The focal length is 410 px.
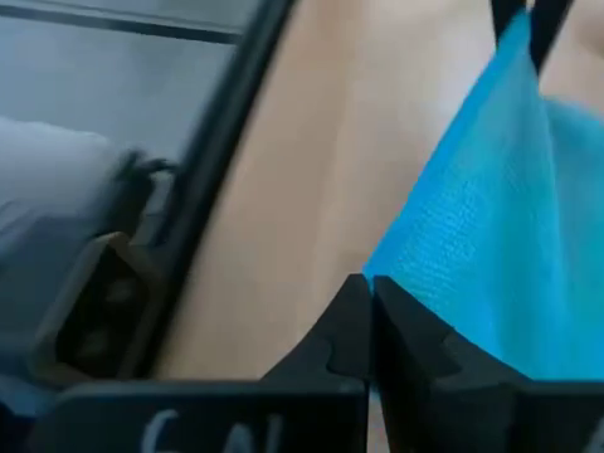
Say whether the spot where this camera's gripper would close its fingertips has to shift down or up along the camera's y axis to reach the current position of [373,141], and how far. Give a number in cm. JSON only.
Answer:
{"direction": "up", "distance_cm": 6.2}

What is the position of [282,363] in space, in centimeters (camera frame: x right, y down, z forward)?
(-0.3, 2.1, 6.3)

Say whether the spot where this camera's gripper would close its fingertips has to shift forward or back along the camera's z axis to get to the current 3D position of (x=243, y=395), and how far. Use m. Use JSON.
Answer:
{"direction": "back", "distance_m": 0.072}

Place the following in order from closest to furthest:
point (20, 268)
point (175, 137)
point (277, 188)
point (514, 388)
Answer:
point (514, 388)
point (20, 268)
point (277, 188)
point (175, 137)

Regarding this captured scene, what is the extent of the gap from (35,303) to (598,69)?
0.290 metres

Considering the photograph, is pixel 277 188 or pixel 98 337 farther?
pixel 277 188

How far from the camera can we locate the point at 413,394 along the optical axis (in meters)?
0.068

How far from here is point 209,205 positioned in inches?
7.63

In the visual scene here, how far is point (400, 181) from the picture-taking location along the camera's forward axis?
0.194 m

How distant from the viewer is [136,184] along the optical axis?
0.159 metres

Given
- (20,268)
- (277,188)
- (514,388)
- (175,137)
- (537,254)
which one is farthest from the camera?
(175,137)

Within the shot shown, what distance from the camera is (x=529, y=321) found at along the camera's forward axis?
5.68 inches

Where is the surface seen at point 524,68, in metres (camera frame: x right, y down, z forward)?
(0.083, -0.059, 0.147)

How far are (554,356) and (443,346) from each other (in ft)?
0.342

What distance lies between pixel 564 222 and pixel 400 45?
0.471 feet

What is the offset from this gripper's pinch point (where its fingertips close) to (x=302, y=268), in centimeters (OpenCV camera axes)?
(-1.9, -0.1, 6.7)

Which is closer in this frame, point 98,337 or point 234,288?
point 98,337

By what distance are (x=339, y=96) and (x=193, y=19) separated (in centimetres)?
11.3

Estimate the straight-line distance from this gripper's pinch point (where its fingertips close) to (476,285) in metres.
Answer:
0.050

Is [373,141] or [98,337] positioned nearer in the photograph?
[98,337]

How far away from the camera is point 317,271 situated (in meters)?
0.174

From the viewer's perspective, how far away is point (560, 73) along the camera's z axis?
0.225 m

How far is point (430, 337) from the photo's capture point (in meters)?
0.069

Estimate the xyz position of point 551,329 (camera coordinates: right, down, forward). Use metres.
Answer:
(0.092, 0.038, 0.144)

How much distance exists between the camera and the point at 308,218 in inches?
7.38

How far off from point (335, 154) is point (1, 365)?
15.1 centimetres

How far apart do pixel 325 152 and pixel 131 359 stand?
12.4cm
